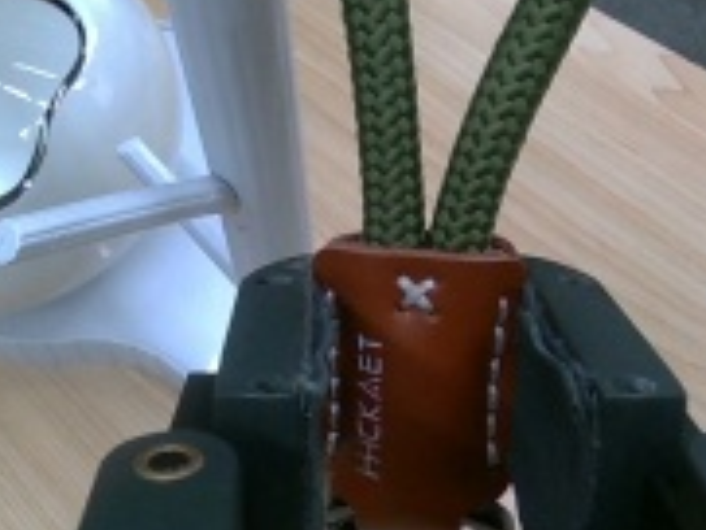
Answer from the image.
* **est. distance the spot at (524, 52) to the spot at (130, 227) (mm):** 82
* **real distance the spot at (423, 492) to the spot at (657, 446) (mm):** 34
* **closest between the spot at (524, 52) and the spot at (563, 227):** spot at (524, 52)
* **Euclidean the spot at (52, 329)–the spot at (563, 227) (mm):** 193
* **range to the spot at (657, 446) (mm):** 74
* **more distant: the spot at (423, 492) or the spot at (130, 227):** spot at (130, 227)
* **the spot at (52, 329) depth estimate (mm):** 296
